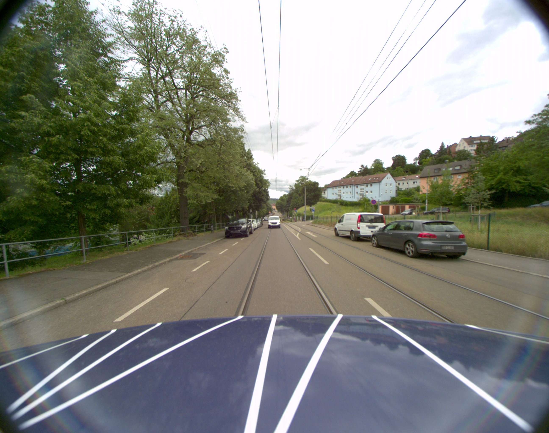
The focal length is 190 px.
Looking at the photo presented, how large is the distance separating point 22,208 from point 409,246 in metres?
12.2

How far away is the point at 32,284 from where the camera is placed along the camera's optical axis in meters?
4.95

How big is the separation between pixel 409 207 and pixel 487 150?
18.2m

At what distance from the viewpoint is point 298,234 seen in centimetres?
1832

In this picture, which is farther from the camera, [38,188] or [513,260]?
[513,260]

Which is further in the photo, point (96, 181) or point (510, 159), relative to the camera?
point (510, 159)

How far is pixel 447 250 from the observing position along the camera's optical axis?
6457 millimetres

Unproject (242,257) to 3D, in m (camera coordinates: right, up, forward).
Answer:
(-1.43, -1.68, 8.30)

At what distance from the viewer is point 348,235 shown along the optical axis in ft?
43.0

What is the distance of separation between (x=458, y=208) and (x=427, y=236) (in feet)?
168

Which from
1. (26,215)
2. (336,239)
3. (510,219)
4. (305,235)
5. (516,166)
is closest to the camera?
(26,215)

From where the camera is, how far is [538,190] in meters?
33.9

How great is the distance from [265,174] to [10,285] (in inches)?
1663

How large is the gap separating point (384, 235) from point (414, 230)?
194cm

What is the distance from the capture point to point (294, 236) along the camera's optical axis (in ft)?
55.5

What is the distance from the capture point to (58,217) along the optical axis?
6.43 meters

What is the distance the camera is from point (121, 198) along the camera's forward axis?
25.1 feet

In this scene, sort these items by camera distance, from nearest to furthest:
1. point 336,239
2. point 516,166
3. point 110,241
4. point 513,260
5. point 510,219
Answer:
point 513,260
point 336,239
point 110,241
point 510,219
point 516,166

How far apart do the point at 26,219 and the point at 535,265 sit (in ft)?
52.1

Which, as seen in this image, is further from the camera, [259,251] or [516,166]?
[516,166]

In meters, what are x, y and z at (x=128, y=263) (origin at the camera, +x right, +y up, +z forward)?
(-5.69, -1.73, 7.45)

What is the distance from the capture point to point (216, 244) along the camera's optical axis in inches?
536

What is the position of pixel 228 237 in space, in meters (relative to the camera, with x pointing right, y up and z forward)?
(-4.02, -1.60, 16.37)
